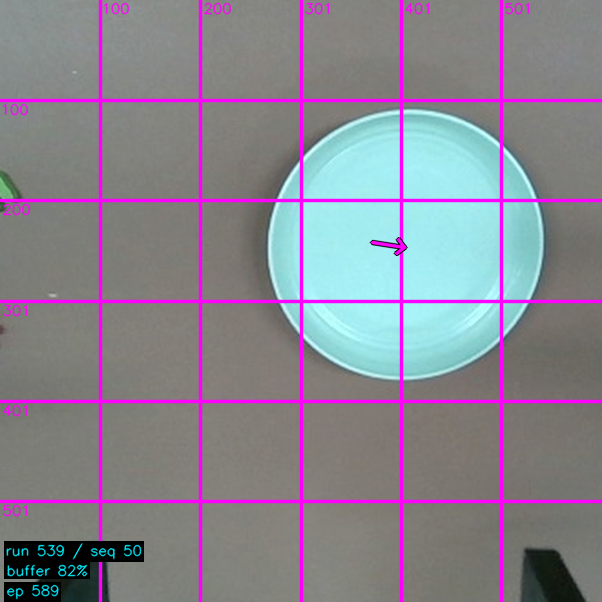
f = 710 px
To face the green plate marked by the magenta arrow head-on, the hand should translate 1.6 inches right and 2.4 inches up.
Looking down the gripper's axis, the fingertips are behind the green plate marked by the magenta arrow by 14.6 inches.
